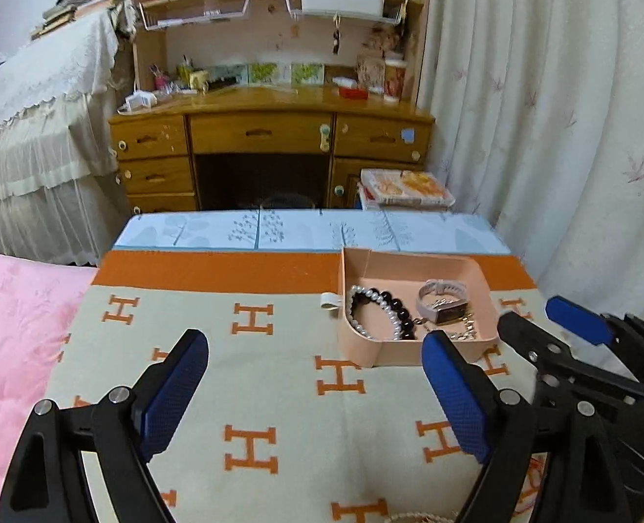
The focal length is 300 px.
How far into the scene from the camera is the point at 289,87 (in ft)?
3.743

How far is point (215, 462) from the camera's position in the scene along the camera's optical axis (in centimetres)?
20.1

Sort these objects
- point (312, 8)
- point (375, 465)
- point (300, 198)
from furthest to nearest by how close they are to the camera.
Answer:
point (300, 198) > point (312, 8) > point (375, 465)

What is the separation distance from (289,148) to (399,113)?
39.3 centimetres

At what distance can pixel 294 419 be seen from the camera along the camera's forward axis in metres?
0.241

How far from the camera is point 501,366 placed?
0.286 meters

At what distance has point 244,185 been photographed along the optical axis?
131.6cm

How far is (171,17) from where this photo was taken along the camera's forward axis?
0.920 metres

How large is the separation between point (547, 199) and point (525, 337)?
20.99 inches

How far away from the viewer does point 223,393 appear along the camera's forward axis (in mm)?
253

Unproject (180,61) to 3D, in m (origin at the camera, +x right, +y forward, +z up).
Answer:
(-0.681, 1.102, 0.973)

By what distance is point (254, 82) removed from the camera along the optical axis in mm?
1236

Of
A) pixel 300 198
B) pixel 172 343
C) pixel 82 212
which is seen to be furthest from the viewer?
pixel 300 198

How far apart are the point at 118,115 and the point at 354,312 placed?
1101mm

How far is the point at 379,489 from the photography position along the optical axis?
0.194 m

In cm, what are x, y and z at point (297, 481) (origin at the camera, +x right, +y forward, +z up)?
(-1.8, 19.8, -18.1)

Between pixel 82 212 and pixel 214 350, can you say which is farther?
pixel 82 212

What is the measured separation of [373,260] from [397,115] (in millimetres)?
734

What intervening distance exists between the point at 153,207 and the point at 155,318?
0.943m

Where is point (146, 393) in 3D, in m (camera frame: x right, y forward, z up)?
(-0.050, 0.069, -0.038)

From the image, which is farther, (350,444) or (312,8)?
(312,8)

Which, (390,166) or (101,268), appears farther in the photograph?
(390,166)

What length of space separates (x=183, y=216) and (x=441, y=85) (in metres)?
0.927
